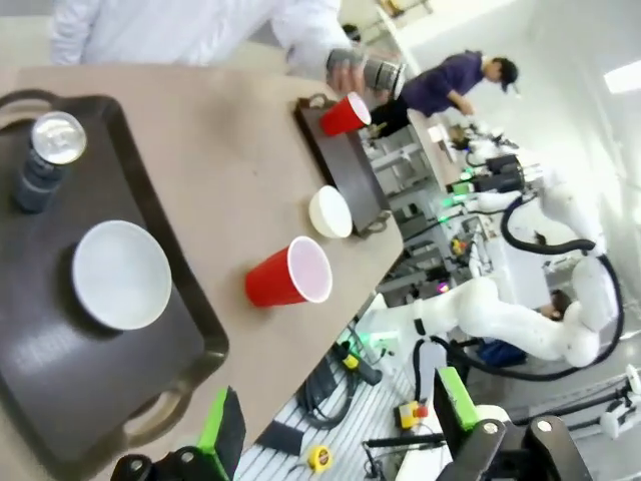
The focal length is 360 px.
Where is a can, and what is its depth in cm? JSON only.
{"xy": [58, 137], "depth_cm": 24.2}
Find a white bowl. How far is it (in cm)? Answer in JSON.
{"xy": [121, 273], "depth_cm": 35.8}
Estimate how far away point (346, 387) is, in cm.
91.3
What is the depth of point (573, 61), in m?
3.150
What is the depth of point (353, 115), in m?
0.880
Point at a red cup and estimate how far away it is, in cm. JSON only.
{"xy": [274, 285], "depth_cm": 50.3}
